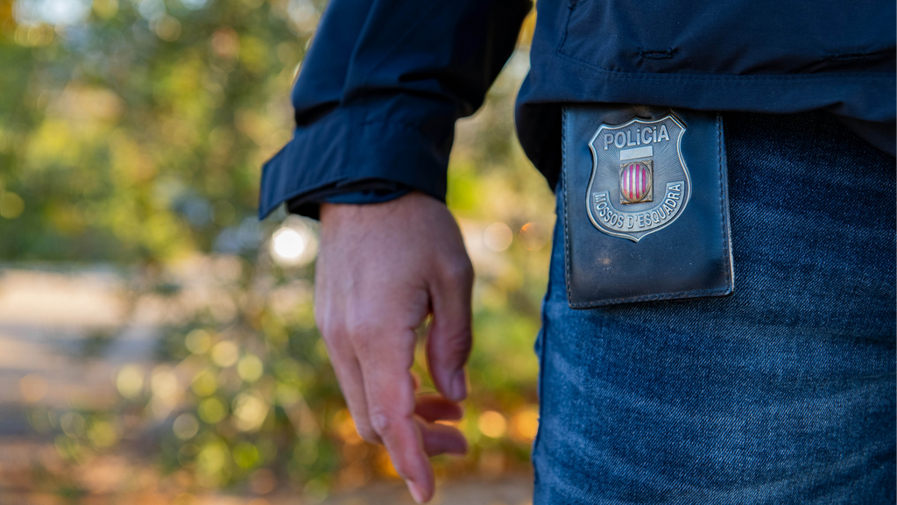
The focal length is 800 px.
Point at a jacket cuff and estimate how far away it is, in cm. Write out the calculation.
Pixel: (357, 158)
Opposite edges: (262, 178), (452, 138)
Size in pixels = sqrt((452 - 262)^2 + (178 - 138)^2) = 194 px
True size: about 12.4 cm
Distance = focal length * true size / size in pixels = 800 * 12.4 / 194 = 51.1 cm
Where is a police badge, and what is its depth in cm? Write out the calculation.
Pixel: (644, 205)
Opposite edges: (633, 106), (653, 300)
Size in pixels = sqrt((653 - 633)^2 + (300 - 106)^2) = 195 px
True size: about 9.5 cm
Distance = focal length * true size / size in pixels = 800 * 9.5 / 195 = 39.0 cm
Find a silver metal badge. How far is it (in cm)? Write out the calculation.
Pixel: (638, 177)
Opposite edges: (621, 237), (654, 119)
Size in pixels = sqrt((654 - 621)^2 + (237 - 119)^2) = 123 px
True size: about 6.0 cm
Distance = focal length * true size / size in pixels = 800 * 6.0 / 123 = 39.0 cm
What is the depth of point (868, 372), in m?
0.381
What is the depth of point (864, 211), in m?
0.369
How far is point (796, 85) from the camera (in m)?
0.362
